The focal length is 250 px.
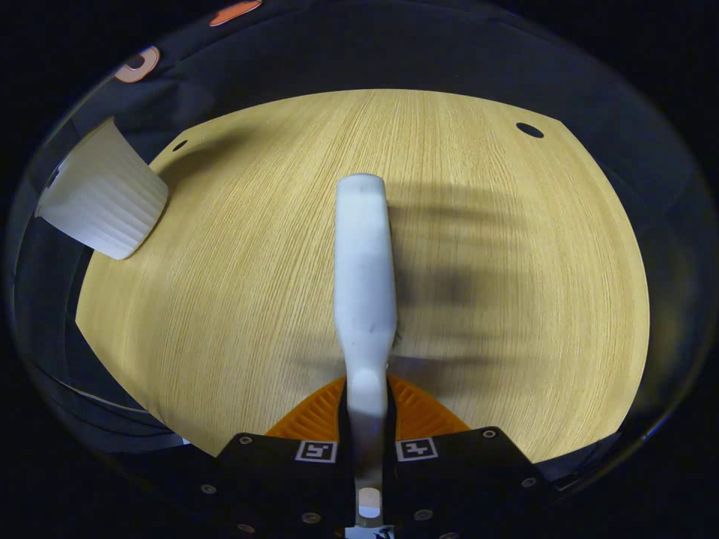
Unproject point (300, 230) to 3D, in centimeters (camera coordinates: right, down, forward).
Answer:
(-5.8, -4.4, 23.0)

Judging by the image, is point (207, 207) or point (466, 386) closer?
point (466, 386)

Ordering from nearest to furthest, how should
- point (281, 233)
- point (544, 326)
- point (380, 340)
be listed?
1. point (380, 340)
2. point (544, 326)
3. point (281, 233)

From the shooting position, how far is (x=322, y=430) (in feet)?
0.272

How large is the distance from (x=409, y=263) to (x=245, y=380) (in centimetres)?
18.9

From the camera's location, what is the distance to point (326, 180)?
25.5 centimetres

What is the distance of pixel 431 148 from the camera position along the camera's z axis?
26.1 centimetres

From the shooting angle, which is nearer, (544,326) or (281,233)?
(544,326)

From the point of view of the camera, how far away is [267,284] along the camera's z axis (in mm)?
211

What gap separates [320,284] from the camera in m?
0.204

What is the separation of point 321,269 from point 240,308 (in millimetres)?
89

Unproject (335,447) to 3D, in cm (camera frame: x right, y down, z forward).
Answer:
(-0.9, 7.6, 6.6)

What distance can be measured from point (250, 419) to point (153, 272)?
25.6 cm

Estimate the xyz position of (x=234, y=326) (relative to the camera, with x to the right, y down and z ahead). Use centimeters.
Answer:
(-11.8, 6.0, 19.8)

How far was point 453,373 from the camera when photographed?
0.529ft

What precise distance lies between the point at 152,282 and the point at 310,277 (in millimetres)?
242

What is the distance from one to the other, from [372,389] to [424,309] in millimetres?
97

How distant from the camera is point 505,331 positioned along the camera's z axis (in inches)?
6.62

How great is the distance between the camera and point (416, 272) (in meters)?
0.199

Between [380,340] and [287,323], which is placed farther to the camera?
[287,323]

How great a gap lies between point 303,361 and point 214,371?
0.324ft

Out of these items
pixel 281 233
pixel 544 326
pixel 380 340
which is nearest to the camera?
pixel 380 340

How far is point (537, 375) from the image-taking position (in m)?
0.147
